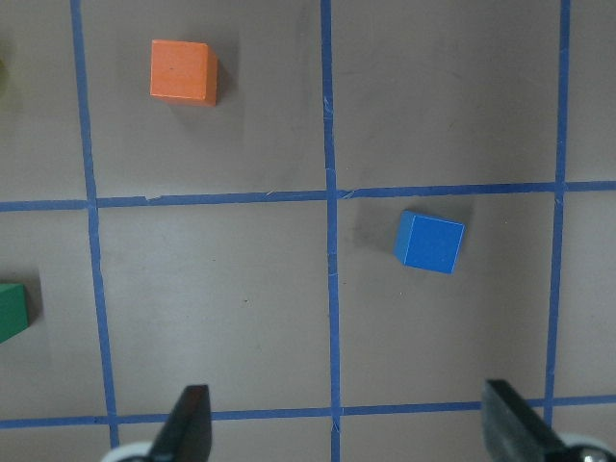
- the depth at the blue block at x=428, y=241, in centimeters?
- 41.8 centimeters
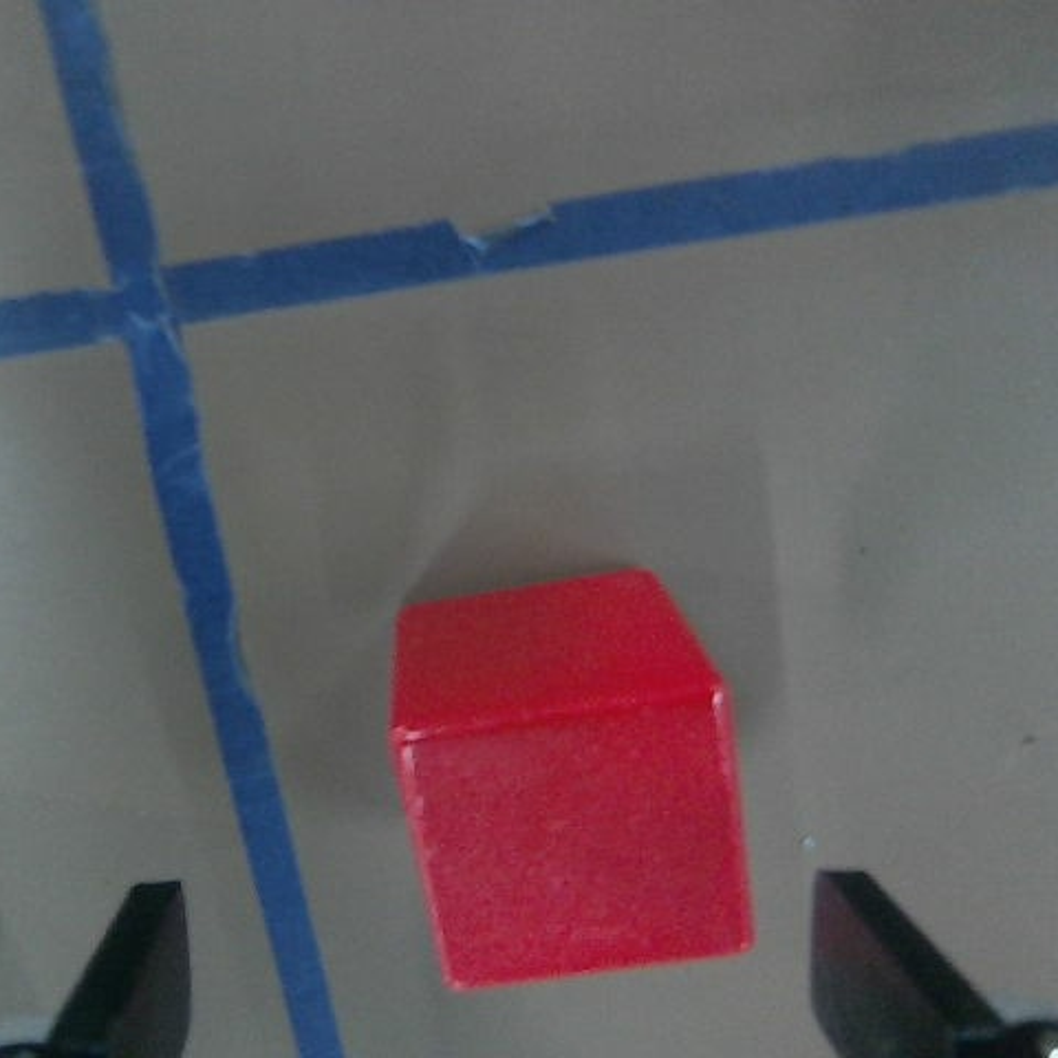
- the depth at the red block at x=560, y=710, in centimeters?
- 14.7 centimeters
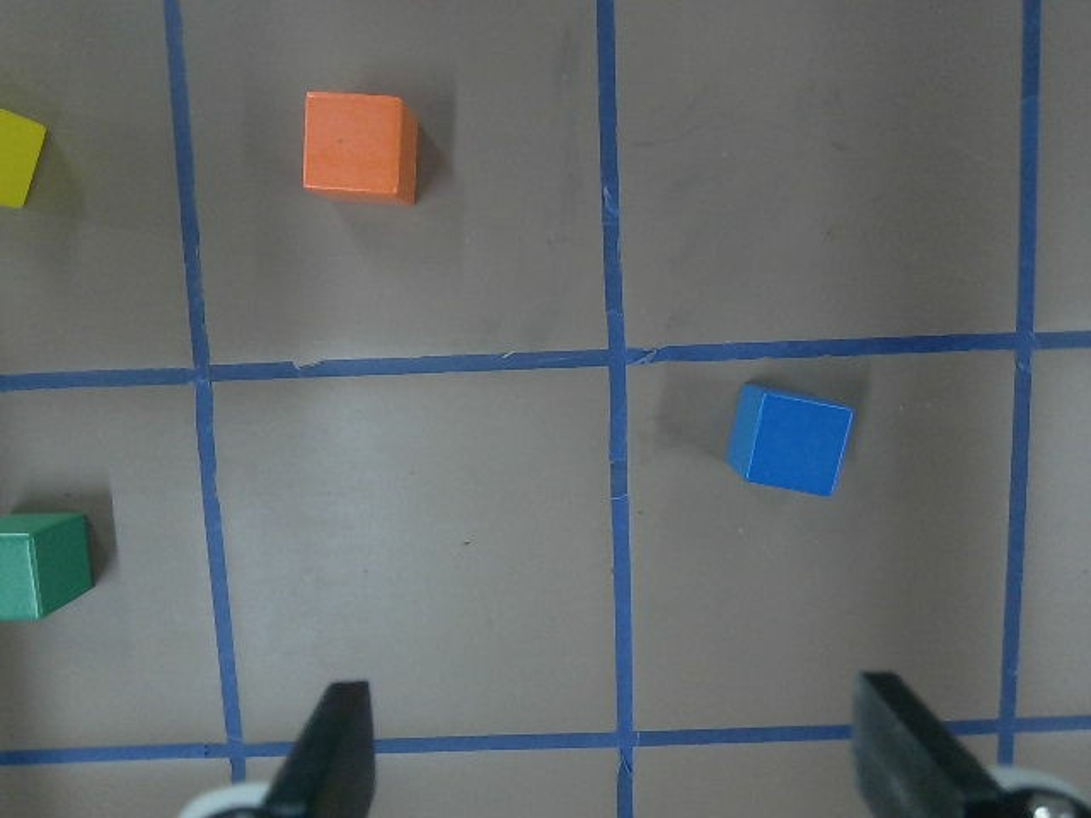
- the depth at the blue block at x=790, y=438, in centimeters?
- 41.9 centimeters
